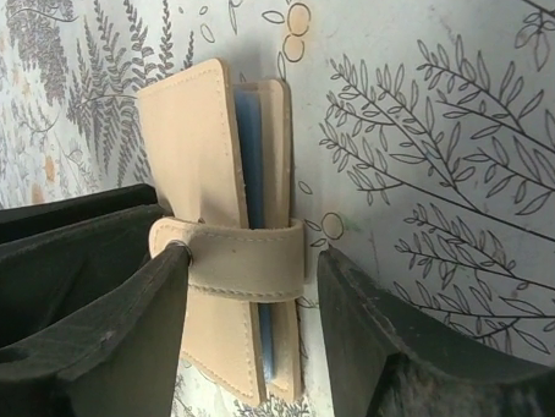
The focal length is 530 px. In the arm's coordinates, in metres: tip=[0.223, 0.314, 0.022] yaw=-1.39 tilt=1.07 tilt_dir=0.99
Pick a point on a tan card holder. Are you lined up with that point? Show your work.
Tan card holder: at (248, 262)
Spot straight below the gripper: (253, 260)
Offset right in the image: about -0.001 m
Offset up in the image: about -0.001 m
Image right, in the arm's axes = (cos(yaw), sin(yaw)) = (cos(-1.39), sin(-1.39)) = (0.180, -0.984)
Image up, in the arm's axes = (-sin(yaw), cos(yaw)) = (0.984, 0.180)
Move = offset right * image right + offset up * image up = -0.001 * (0.180, -0.984) + (-0.001) * (0.984, 0.180) = (-0.001, 0.001) m
New position = tip + move = (0.223, 0.314) + (-0.001, 0.001) = (0.222, 0.315) m
Length of the move = sqrt((-0.001)^2 + 0.001^2) = 0.001 m
Lined up (within 0.02 m)? 0.001 < 0.02, so yes
